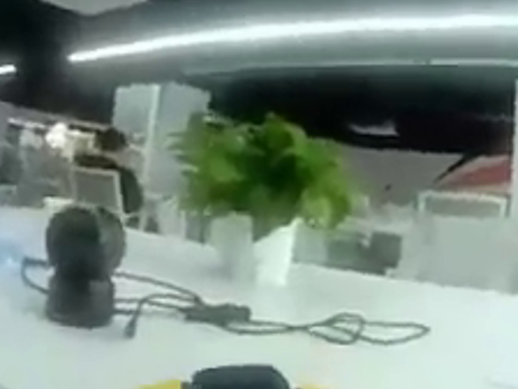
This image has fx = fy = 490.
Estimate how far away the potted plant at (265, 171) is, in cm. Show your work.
Actual span ≈ 24.5 cm
Endpoints: (210, 232), (303, 132)
Apparent span = sqrt((303 - 210)^2 + (232 - 132)^2) = 137 px
Depth = focal length * actual span / apparent span = 490 * 24.5 / 137 = 87.6 cm
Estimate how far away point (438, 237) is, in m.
1.287
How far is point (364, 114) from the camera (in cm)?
540.4
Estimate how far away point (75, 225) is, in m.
0.508
